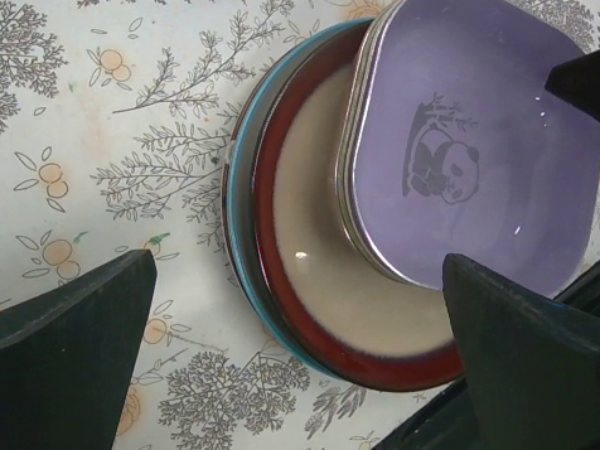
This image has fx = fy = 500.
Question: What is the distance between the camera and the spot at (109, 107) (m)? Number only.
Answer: 0.235

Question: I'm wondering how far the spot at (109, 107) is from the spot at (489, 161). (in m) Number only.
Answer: 0.203

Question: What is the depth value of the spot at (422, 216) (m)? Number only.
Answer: 0.258

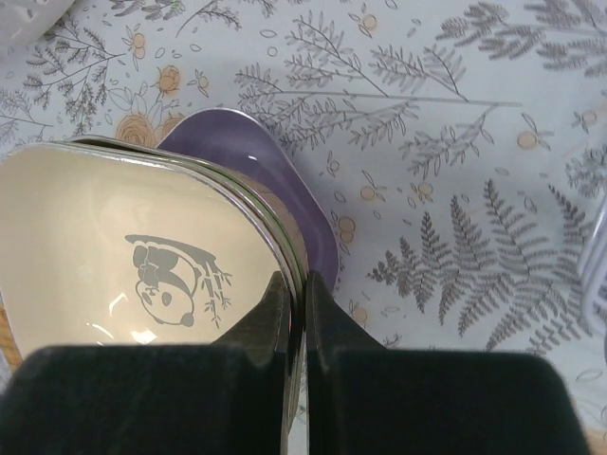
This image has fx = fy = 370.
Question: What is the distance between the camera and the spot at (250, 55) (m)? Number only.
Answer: 0.239

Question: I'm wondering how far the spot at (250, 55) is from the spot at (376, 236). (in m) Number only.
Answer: 0.141

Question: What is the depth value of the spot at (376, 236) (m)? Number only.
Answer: 0.231

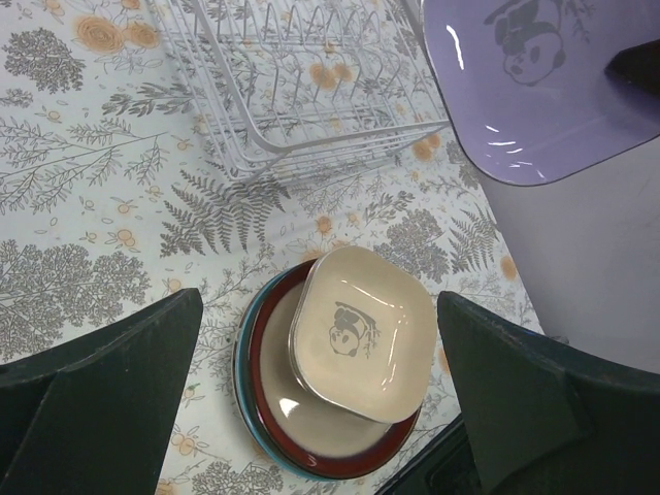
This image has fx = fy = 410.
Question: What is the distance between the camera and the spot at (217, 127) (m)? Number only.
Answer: 0.425

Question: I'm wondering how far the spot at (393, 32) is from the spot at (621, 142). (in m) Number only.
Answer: 0.516

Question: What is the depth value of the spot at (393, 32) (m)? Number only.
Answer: 0.648

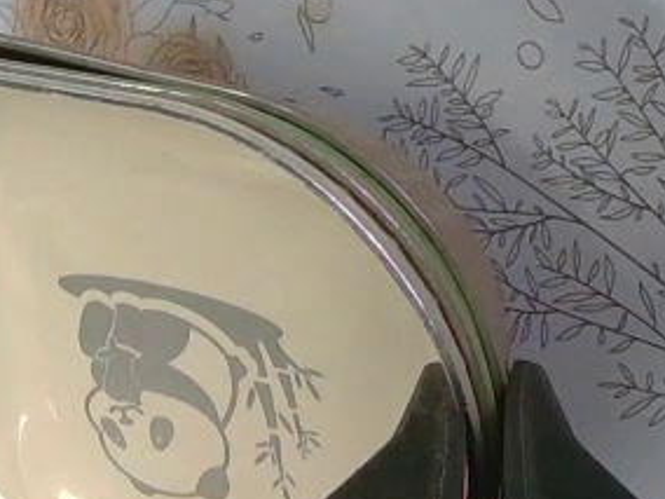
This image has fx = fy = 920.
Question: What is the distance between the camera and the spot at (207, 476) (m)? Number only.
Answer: 0.192

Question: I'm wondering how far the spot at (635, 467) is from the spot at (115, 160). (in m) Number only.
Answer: 0.128

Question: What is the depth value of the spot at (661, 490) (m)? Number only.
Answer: 0.199

